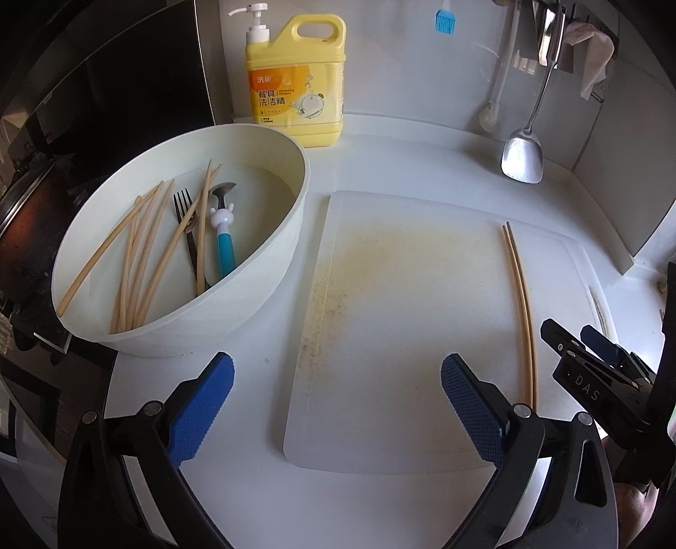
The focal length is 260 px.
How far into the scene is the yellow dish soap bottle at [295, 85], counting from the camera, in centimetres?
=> 27.1 centimetres
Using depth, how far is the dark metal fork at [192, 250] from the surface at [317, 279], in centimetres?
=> 12.0 centimetres
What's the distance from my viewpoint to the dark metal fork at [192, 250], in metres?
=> 0.212 metres
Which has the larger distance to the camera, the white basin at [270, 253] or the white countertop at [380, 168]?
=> the white countertop
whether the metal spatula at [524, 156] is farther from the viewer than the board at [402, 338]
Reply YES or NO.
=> YES
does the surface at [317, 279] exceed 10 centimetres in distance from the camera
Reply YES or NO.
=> YES
